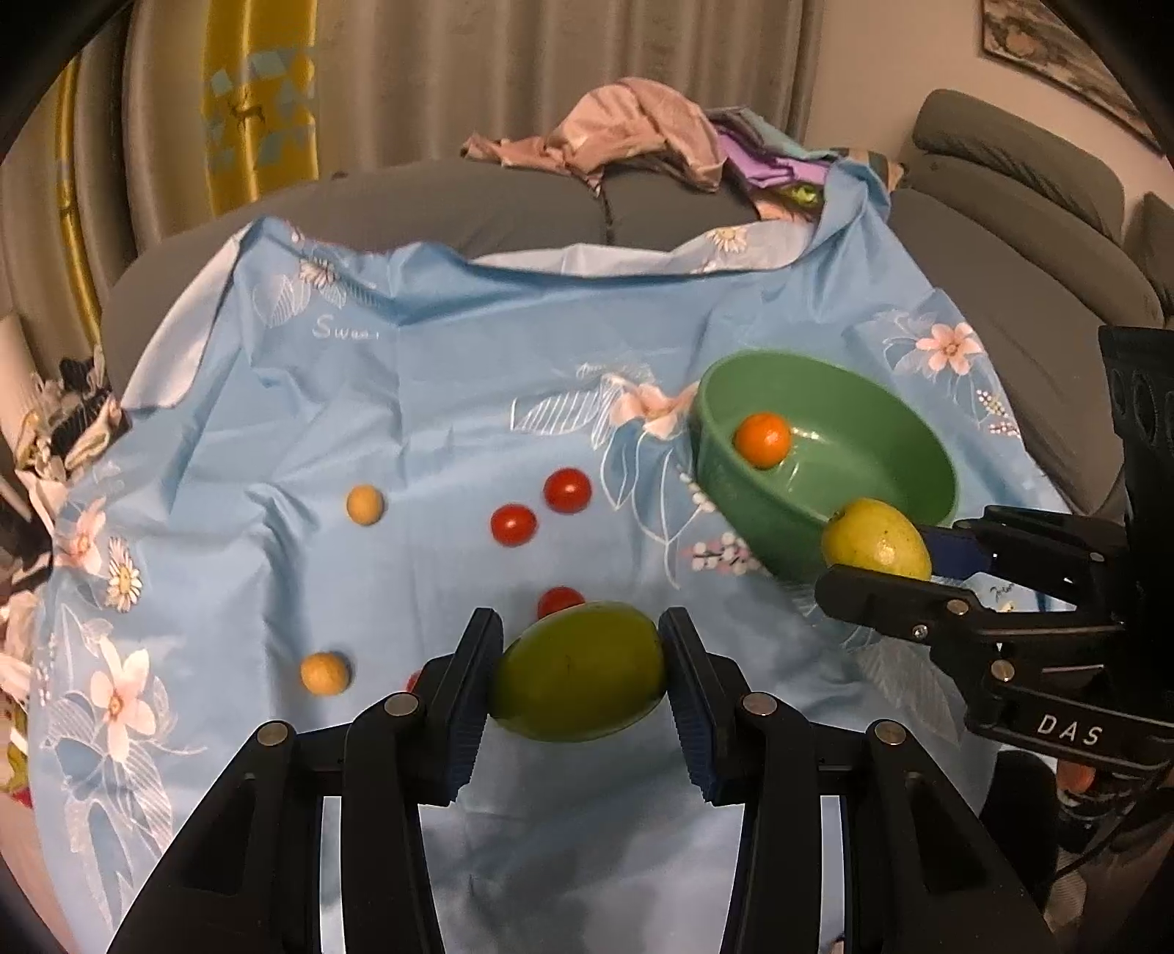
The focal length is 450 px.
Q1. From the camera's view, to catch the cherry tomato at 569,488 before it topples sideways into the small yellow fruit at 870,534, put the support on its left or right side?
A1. right

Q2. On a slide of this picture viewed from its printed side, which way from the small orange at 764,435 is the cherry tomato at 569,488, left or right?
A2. left

